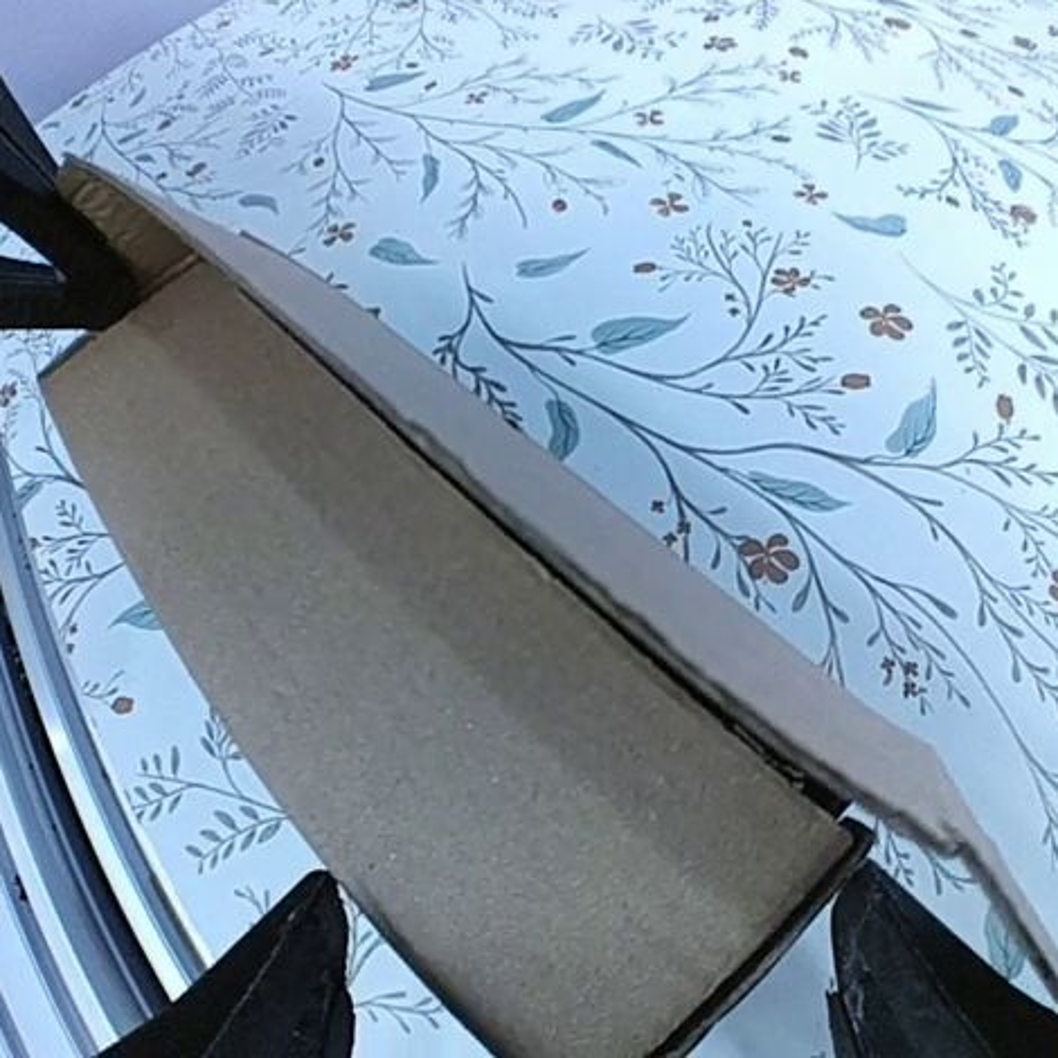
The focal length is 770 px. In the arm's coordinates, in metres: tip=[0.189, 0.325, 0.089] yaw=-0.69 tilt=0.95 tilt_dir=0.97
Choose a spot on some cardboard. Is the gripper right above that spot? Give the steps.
Cardboard: pixel (482, 687)
Going straight down, the gripper lands at: (588, 908)
Offset right in the picture ≈ -0.012 m
Offset up in the picture ≈ 0.029 m
Picture right, in the arm's axes = (cos(yaw), sin(yaw)) = (cos(-0.69), sin(-0.69)) = (0.771, -0.637)
Picture up, in the arm's axes = (-sin(yaw), cos(yaw)) = (0.637, 0.771)
Move = offset right × picture right + offset up × picture up = -0.012 × (0.771, -0.637) + 0.029 × (0.637, 0.771) = (0.009, 0.030) m
Target = tip + move = (0.189, 0.325) + (0.009, 0.030) = (0.198, 0.355) m
Distance to move = √(0.009² + 0.030²) = 0.031 m
Lined up (within 0.02 m)? 0.031 ≥ 0.02, so no
